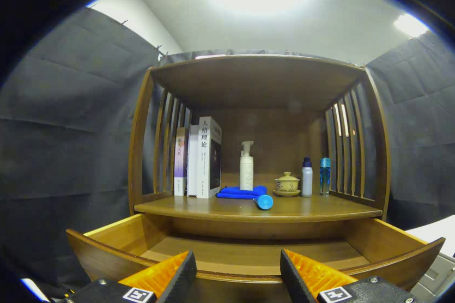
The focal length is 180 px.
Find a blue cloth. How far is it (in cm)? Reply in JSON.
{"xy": [229, 192], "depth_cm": 53.0}
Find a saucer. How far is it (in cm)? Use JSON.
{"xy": [296, 192], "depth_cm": 53.8}
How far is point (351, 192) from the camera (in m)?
0.43
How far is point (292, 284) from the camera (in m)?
0.10
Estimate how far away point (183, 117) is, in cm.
57.9
